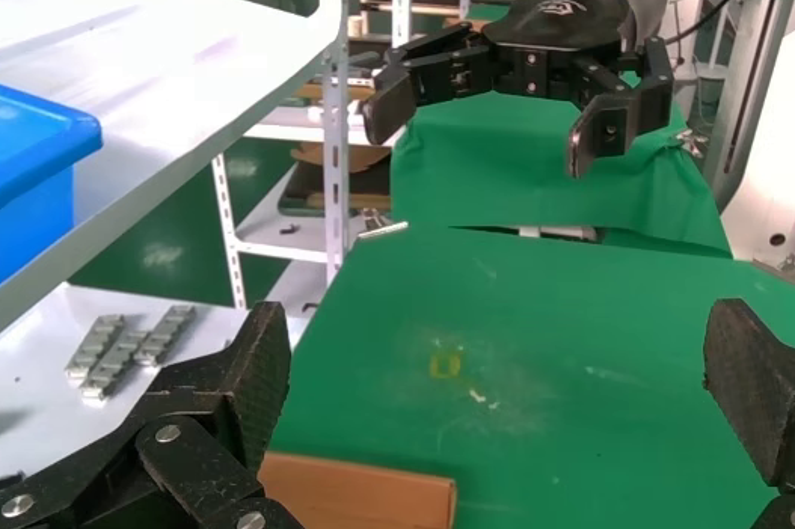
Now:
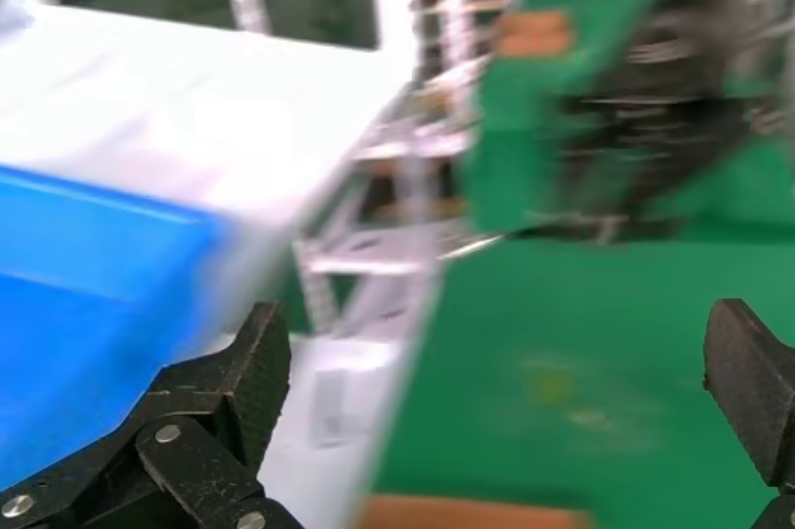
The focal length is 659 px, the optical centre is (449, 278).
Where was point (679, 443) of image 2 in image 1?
[563, 426]
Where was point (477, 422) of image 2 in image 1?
[368, 393]
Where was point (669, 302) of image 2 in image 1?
[572, 296]
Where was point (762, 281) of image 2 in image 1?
[663, 285]
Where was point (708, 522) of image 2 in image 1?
[580, 500]
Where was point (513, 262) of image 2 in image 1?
[426, 248]
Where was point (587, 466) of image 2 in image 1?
[471, 441]
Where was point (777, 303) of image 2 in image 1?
[674, 306]
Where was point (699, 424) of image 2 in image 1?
[584, 410]
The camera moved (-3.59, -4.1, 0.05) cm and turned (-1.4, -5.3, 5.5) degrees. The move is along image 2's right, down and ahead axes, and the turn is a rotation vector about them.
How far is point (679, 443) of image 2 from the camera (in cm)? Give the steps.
In image 1: (563, 426)
Lens distortion: small
With the camera's turn undone = (563, 426) rotated by (1.4, 5.3, -5.5) degrees = (639, 397)
Parallax in y = 397 - 443 = -46 px
Pixels from centre = 397 - 278 = 119 px
Depth = (focal length × move down - pixels from centre × move ahead) / parallax = (659 × (-4.1) - 119 × 0.05) / (-46) = (-2701.9 - 5.95) / (-46) = -2707.85 / (-46) = 58.9 cm
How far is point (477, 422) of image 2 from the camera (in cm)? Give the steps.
In image 1: (368, 393)
Lens distortion: small
With the camera's turn undone = (368, 393) rotated by (1.4, 5.3, -5.5) degrees = (440, 380)
Parallax in y = 380 - 422 = -42 px
Pixels from centre = 380 - 278 = 102 px
Depth = (focal length × move down - pixels from centre × move ahead) / parallax = (659 × (-4.1) - 102 × 0.05) / (-42) = (-2701.9 - 5.1) / (-42) = -2707 / (-42) = 64.5 cm
